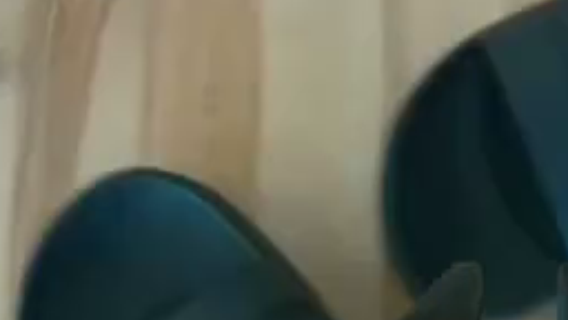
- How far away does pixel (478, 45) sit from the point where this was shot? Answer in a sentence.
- From the viewpoint of this photo, pixel (478, 45) is 25.3 cm away.
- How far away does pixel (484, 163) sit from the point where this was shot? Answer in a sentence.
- From the viewpoint of this photo, pixel (484, 163) is 25.2 cm away.
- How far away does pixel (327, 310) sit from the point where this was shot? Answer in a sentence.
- From the viewpoint of this photo, pixel (327, 310) is 25.6 cm away.
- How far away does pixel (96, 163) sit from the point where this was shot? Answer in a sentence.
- From the viewpoint of this photo, pixel (96, 163) is 29.0 cm away.
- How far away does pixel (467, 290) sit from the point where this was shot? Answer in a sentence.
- From the viewpoint of this photo, pixel (467, 290) is 9.1 cm away.
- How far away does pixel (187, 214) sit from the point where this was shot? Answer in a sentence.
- From the viewpoint of this photo, pixel (187, 214) is 26.7 cm away.
